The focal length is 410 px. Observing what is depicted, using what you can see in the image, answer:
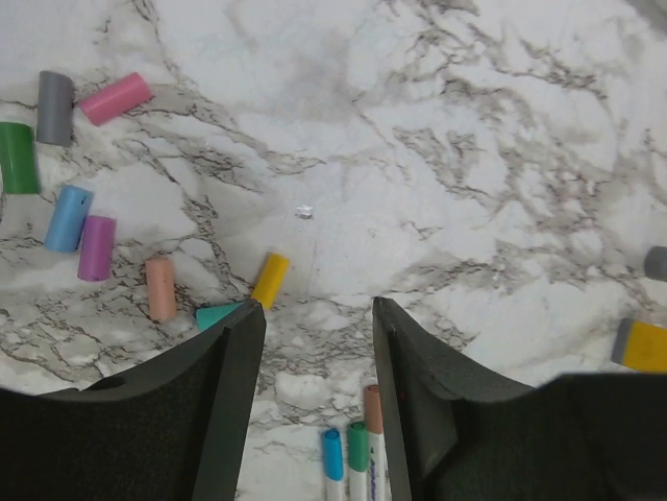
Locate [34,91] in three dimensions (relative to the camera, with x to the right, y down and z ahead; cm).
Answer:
(-13.5, -7.3, 18.0)

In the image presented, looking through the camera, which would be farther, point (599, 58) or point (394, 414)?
point (599, 58)

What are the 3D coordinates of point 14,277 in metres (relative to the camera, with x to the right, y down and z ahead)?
(-0.150, 0.010, 0.187)

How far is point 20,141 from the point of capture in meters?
0.173

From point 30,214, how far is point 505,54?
0.299 meters

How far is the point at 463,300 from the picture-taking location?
0.976 ft

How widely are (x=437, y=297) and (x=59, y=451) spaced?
26.3 centimetres

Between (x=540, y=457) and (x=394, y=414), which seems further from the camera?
(x=394, y=414)

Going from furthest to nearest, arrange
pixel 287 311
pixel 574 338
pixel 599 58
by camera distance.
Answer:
pixel 574 338 → pixel 599 58 → pixel 287 311

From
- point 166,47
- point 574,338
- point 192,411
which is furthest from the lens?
point 574,338

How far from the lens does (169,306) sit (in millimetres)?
207

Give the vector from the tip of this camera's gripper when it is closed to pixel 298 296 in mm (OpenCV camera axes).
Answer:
(-16, 6, 96)

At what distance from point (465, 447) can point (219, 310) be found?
18.6 cm

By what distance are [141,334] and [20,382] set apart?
57 millimetres

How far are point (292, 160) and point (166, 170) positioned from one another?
2.64 inches

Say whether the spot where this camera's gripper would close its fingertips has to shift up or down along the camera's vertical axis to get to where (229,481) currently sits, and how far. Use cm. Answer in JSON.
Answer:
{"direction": "down", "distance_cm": 3.8}

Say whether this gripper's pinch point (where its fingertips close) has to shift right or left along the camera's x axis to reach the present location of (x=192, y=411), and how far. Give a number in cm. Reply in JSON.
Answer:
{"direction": "left", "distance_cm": 2.0}

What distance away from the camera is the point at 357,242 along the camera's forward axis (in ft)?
0.839

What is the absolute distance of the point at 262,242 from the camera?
231mm

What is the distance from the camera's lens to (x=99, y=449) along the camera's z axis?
5.1 cm

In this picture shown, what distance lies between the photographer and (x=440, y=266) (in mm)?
284

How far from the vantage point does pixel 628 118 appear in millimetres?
341

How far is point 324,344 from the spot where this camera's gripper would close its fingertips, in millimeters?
114

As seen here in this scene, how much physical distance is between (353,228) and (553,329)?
210 millimetres

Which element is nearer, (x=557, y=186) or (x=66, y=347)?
(x=66, y=347)

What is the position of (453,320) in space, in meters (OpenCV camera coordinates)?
(0.085, 0.047, 0.297)

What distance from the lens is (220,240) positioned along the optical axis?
0.222 meters
